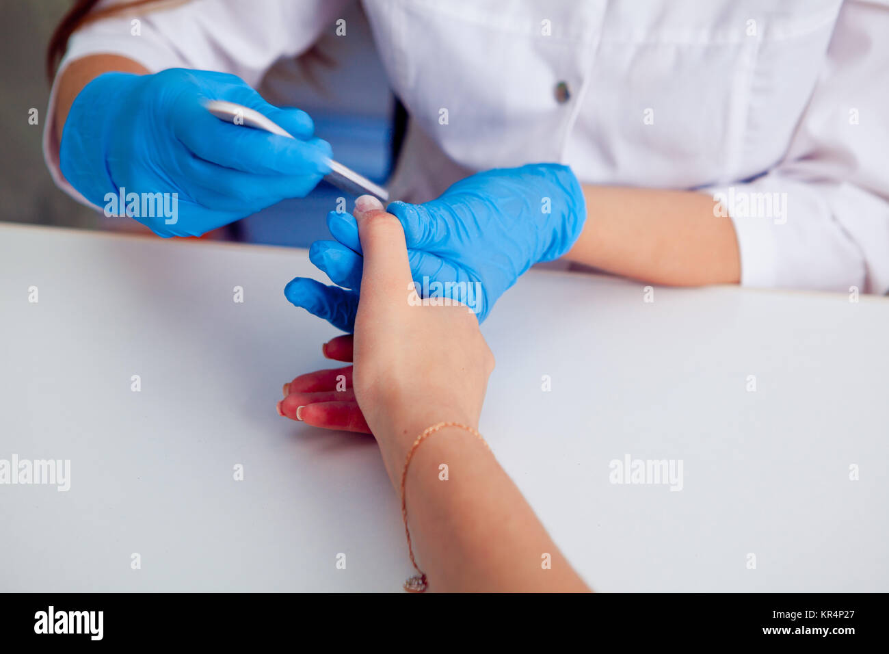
Before the grasp: does the blue nitrile glove at (458, 241) fit within a 6 inches grip aperture? (yes/no)
Yes
